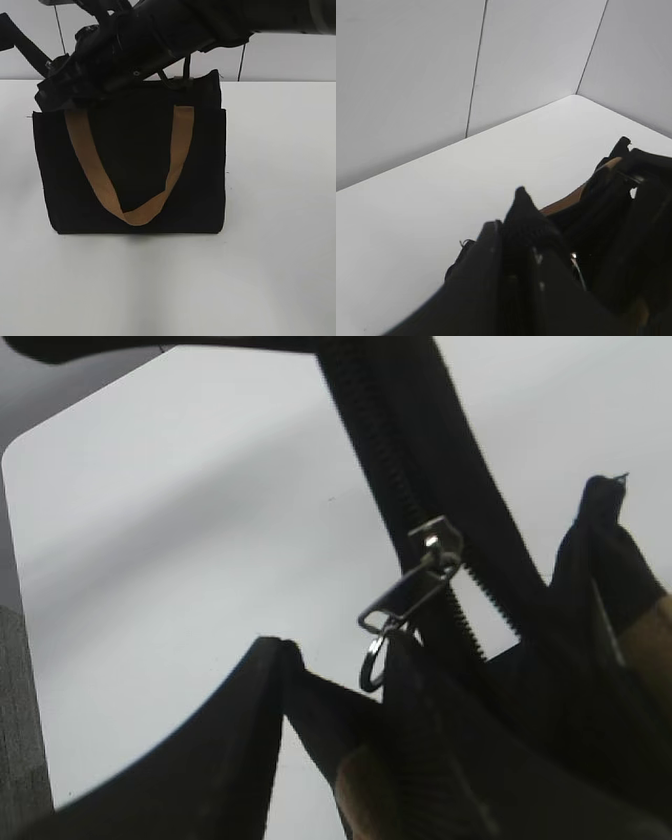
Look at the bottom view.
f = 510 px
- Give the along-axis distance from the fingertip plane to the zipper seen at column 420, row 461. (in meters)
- 0.005 m.
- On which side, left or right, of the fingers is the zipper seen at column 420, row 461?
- Right.
